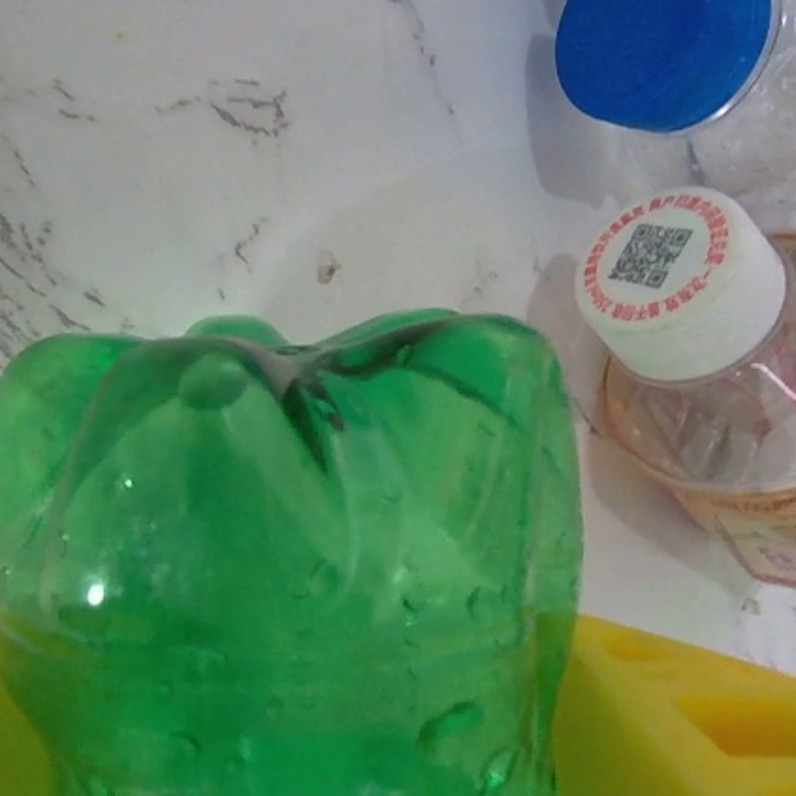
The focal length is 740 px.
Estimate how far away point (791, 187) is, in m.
0.151
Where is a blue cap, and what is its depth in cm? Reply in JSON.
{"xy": [661, 40], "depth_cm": 11.9}
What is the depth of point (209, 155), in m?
0.105
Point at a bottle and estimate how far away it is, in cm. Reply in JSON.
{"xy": [277, 567], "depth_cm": 6.4}
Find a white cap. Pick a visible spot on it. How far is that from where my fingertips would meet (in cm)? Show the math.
Where the fingertips would meet: pixel (300, 642), depth ≈ 9.5 cm
White cap: pixel (682, 285), depth ≈ 11.8 cm
Forward = object depth − fingertip depth = 11.8 − 9.5 = 2.3 cm
Right of the fingertips ≈ 6.2 cm
Down from the fingertips ≈ -5.0 cm
Distance = √(forward² + right² + down²) = √(2.3² + 6.2² + (-5.0)²) = 8.3 cm
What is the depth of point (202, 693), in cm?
6.5
